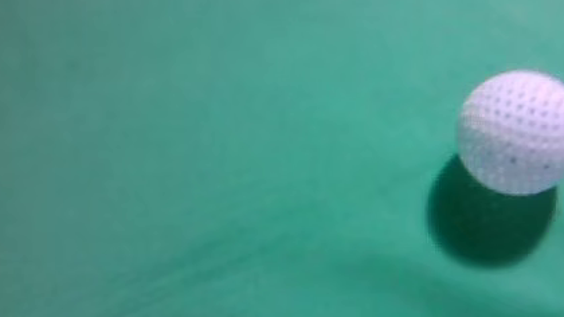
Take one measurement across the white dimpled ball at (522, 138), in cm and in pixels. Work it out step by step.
Actual size ≈ 3.9 cm
Opposite edges: (522, 71), (522, 194)
Apparent size = 194 - 71 = 123 px
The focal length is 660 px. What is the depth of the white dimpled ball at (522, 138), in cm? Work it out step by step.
Depth = focal length × actual size / apparent size = 660 × 3.9 / 123 = 20.9 cm
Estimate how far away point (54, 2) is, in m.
0.288
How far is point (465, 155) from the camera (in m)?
0.216
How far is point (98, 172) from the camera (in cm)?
25.2
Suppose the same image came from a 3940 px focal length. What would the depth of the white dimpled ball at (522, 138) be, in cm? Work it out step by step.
Depth = focal length × actual size / apparent size = 3940 × 3.9 / 123 = 124.9 cm
